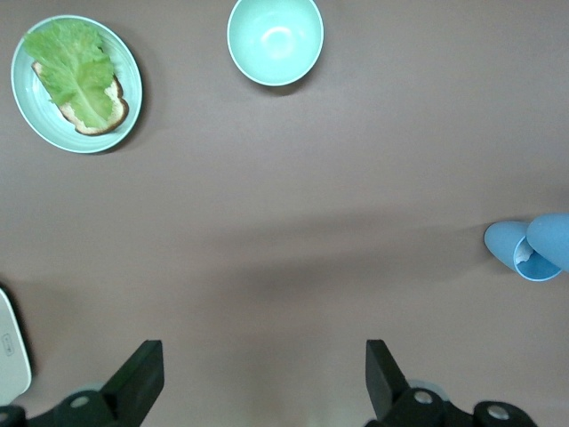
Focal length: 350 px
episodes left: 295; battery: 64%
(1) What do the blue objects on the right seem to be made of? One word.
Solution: Plastic
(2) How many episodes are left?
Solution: 295 episodes
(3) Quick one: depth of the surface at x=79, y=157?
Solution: 22.4 in.
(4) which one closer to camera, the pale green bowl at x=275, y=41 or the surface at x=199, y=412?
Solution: The pale green bowl at x=275, y=41.
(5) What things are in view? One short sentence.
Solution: There is bread with lettuce on a plate, an empty bowl, two blue cup-like objects, part of a white object and two black gripper fingers.
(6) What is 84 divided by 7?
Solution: It's 12
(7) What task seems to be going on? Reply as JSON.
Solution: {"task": "making a sandwich"}
